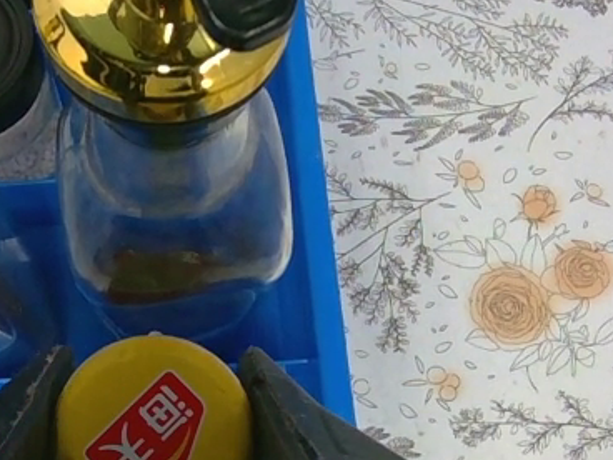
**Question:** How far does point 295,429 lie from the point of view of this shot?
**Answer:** 9.9 centimeters

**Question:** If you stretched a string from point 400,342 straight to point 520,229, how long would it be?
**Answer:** 8.6 centimeters

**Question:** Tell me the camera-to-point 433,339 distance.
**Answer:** 36.5 centimeters

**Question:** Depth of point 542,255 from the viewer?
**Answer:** 38.7 centimeters

